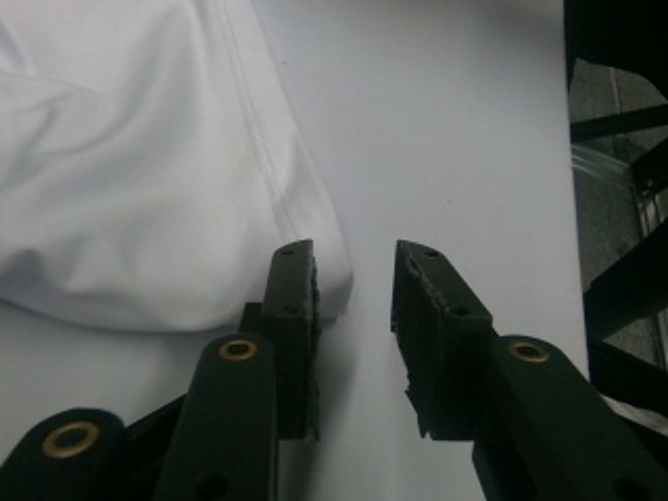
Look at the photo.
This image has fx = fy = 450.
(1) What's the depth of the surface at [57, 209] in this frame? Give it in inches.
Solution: 4.5 inches
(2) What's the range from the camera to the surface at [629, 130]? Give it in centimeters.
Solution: 117.9 centimeters
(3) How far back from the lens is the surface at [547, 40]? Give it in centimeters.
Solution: 22.1 centimeters
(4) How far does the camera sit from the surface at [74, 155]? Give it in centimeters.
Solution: 12.4 centimeters
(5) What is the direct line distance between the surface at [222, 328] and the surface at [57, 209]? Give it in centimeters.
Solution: 5.8 centimeters
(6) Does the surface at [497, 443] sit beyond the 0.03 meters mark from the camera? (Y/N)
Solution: Y
